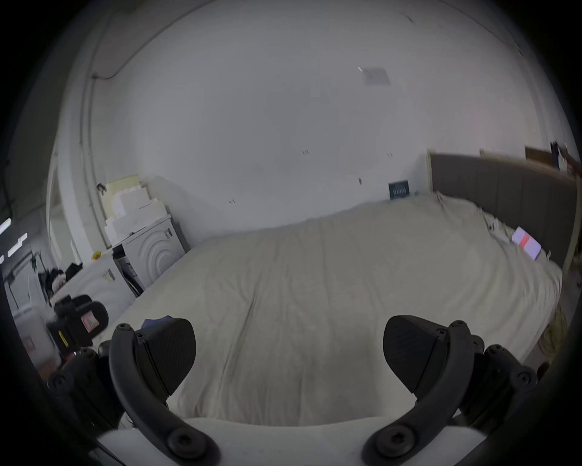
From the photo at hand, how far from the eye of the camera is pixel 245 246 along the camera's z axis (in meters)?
1.030

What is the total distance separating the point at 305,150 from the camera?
1.115 m

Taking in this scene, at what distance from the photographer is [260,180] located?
4.028 feet

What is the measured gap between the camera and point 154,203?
1.176m

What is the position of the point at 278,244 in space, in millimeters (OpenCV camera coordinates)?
(-69, 58, 940)

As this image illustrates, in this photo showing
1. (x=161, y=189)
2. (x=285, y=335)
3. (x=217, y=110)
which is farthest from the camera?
(x=161, y=189)

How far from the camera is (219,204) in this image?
1328mm

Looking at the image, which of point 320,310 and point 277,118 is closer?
point 320,310

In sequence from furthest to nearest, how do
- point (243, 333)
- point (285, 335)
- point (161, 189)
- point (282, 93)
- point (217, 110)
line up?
point (161, 189) > point (217, 110) > point (282, 93) > point (243, 333) > point (285, 335)

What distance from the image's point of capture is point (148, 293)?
0.752 meters

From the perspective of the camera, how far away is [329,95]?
938 mm

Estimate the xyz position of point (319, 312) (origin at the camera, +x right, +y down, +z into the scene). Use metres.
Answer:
(0.078, 0.222, 0.446)

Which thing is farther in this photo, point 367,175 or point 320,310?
point 367,175

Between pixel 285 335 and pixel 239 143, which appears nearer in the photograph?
pixel 285 335

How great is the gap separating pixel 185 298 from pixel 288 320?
0.511m

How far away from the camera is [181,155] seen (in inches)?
46.75

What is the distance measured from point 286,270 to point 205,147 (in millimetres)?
1165

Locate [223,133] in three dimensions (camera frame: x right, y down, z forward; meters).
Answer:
(-0.514, -0.760, 1.106)

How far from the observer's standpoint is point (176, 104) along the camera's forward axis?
1002mm

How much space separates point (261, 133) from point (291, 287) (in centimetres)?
106.2

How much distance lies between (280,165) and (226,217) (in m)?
0.611

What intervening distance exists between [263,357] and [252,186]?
1135 mm

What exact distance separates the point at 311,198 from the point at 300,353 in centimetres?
105.7
